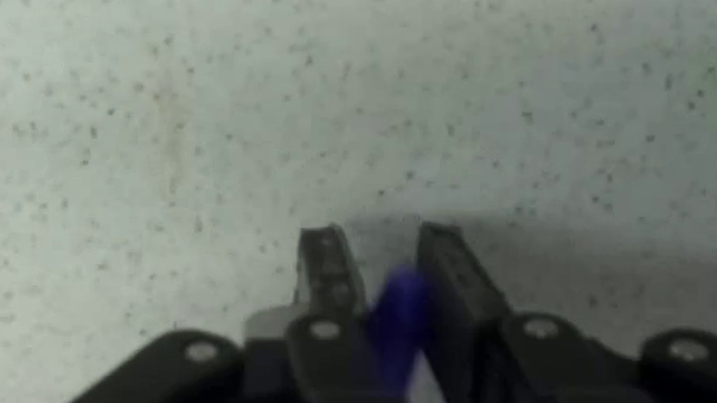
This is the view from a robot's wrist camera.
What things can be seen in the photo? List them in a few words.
Dark gripper, blurry blue object, speckled surface
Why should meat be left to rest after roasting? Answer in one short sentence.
Resting helps the meat keep its juices when it is cut.
Tell me the distance from the viewpoint to point (0, 264). (in cm) Leave out the unit.
18.9
Distance, the spot at pixel (399, 314) to point (229, 325) (cm)? Leave out the unit.
4.9
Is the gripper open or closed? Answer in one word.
Open
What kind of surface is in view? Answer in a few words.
A pale surface with dark speckles
